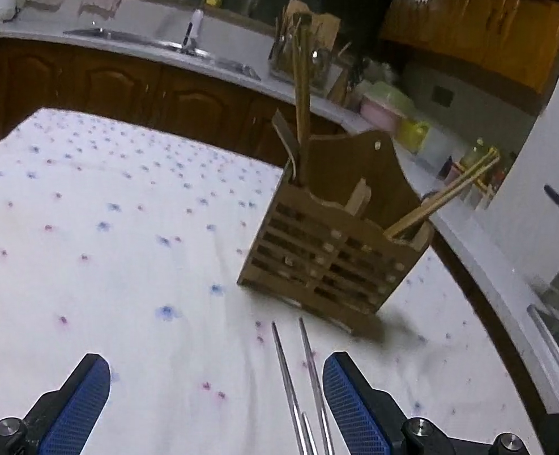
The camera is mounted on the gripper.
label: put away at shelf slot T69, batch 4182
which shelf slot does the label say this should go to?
it should go to shelf slot T69.
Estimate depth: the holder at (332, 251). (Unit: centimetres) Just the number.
31.0
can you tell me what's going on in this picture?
a brown slatted holder with some sticks in it sits on a flowered tablecloth in a kitchen, with a few thin sticks lying in front of it between the gripper's fingers.
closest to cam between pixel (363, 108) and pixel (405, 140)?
pixel (405, 140)
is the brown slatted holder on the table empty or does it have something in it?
it has a few sticks and utensils standing in it.
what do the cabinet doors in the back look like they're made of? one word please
wood
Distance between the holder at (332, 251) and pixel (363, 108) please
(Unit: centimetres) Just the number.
158.8
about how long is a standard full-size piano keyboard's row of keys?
it's about 1.2 metres, or roughly 4 feet, long.
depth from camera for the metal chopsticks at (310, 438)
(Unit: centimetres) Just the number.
22.5
